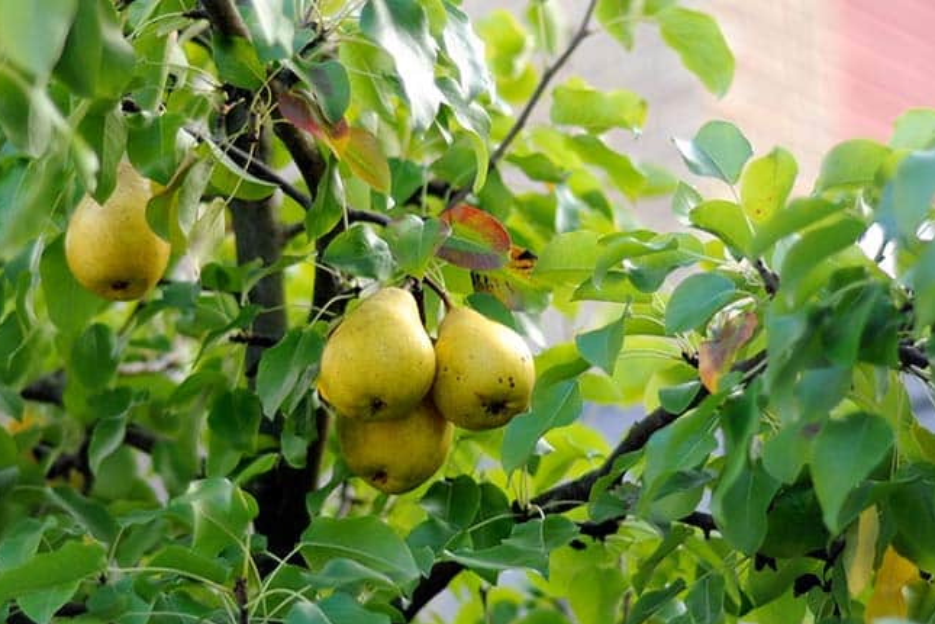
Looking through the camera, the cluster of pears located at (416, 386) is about 1.61 meters away.
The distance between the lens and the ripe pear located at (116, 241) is 1.65 meters.
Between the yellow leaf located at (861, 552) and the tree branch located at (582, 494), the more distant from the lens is the tree branch.
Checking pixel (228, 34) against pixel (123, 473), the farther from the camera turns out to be pixel (123, 473).
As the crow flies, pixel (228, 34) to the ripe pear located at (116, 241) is 0.16 meters.
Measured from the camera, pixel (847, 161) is 1.47 meters away.
